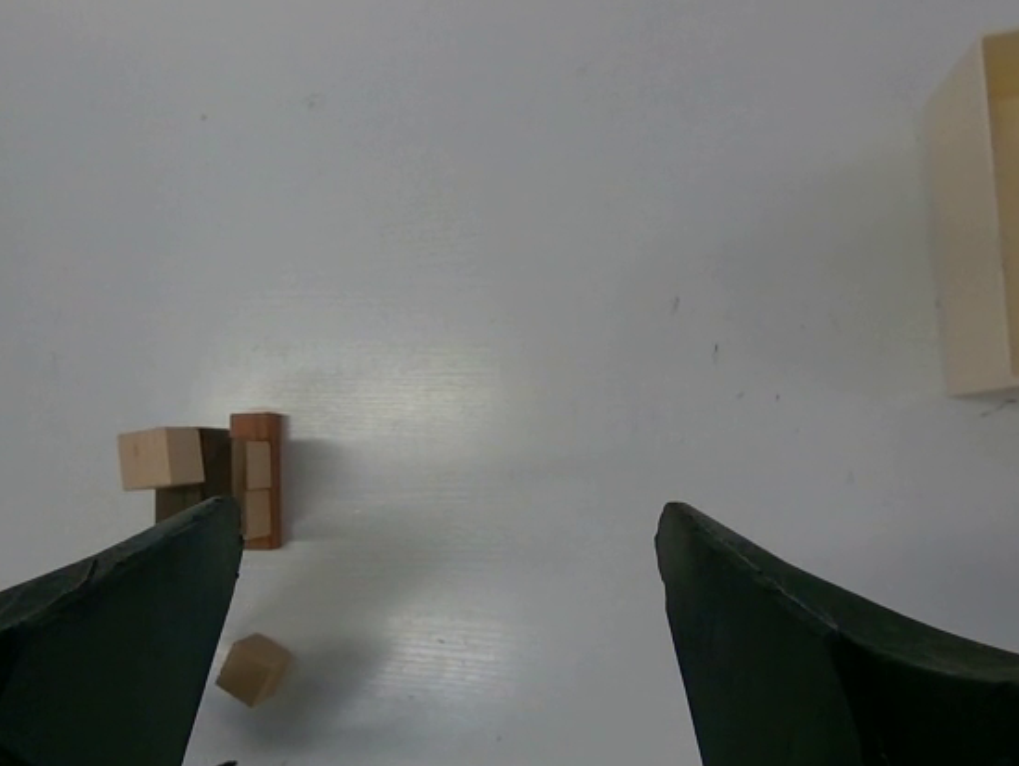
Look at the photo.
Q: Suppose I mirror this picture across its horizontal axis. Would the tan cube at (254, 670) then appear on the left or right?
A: Left.
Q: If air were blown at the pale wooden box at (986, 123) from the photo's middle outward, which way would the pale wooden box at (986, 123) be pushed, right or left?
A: Right.
